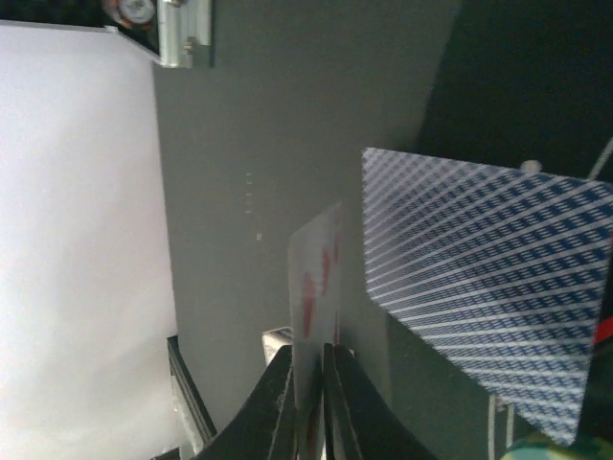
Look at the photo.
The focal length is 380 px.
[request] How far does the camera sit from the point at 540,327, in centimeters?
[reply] Looks like 8.7 cm.
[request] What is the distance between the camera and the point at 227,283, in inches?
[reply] Depth: 12.8 in.
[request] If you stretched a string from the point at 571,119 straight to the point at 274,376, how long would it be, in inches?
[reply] About 3.5 in apart.
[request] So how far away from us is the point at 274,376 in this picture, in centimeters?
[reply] Approximately 7.2 cm.
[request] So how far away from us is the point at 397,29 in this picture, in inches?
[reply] It's 4.9 in away.
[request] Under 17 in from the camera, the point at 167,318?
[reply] No
